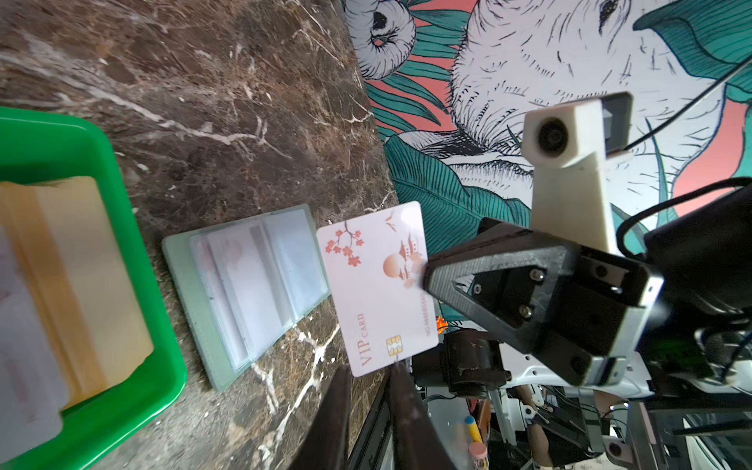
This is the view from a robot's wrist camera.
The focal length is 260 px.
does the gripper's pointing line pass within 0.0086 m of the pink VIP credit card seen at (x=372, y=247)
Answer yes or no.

no

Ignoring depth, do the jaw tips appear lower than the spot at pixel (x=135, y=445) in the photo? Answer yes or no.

no

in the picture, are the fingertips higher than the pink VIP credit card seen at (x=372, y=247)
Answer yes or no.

no

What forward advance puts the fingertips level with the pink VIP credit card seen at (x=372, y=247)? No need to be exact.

0.05 m

